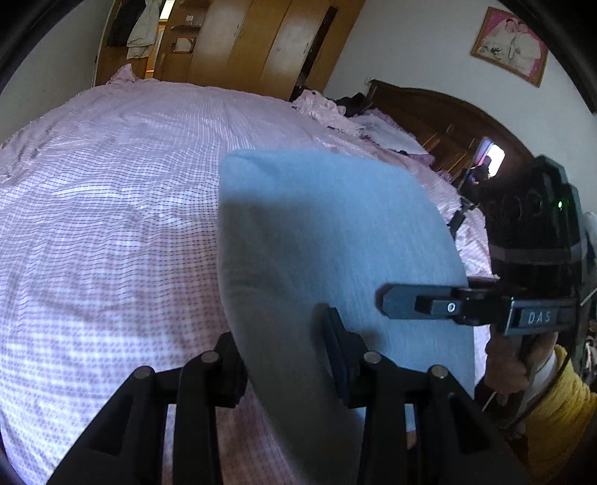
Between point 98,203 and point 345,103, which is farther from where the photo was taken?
point 345,103

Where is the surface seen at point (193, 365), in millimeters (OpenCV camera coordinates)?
(-34, 40, 69)

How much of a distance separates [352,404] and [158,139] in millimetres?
512

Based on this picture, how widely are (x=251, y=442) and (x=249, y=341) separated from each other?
0.12 meters

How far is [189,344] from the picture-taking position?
164mm

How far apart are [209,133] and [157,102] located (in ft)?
1.35

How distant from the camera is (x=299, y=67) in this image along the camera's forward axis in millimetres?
1921

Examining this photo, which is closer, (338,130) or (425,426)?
(425,426)

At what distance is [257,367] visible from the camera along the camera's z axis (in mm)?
77

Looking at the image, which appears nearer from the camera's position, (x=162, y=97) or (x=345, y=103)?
(x=162, y=97)

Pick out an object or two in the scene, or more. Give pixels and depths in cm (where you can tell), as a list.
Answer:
- wide bedspread [111,223]: 21.2 cm
- wardrobe [261,40]

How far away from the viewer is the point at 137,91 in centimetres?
66.6

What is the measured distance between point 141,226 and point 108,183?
0.389 ft

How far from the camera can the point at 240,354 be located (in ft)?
0.26

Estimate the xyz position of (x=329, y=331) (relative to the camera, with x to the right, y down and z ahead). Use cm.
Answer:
(1.7, 3.3, 9.2)

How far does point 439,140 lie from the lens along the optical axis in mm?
1027

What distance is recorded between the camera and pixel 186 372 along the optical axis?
0.07m

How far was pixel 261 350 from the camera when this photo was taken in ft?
0.27
